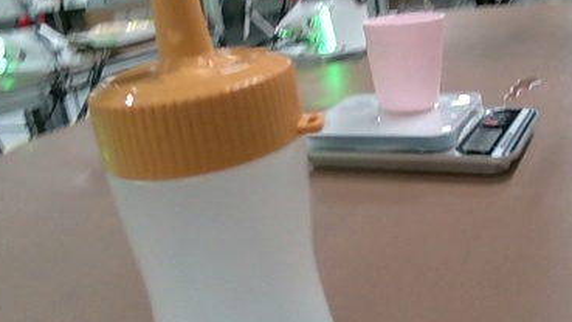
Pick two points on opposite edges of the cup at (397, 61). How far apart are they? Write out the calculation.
True size ≈ 6.4 cm
Opposite edges: (369, 61), (441, 61)
Size in pixels = 441 − 369 = 72 px
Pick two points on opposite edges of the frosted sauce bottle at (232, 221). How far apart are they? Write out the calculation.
True size ≈ 4.5 cm
Opposite edges: (132, 244), (308, 204)
Size in pixels = √((308 − 132)² + (244 − 204)²) = 180 px
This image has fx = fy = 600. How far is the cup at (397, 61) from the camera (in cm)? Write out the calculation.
Distance from the camera = focal length × true size ÷ size in pixels = 600 × 6.4 ÷ 72 = 53.3 cm
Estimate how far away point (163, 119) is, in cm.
12.8
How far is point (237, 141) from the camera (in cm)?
13.3
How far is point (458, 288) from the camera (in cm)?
33.1
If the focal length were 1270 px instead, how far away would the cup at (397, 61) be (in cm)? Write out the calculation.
Distance from the camera = focal length × true size ÷ size in pixels = 1270 × 6.4 ÷ 72 = 112.9 cm
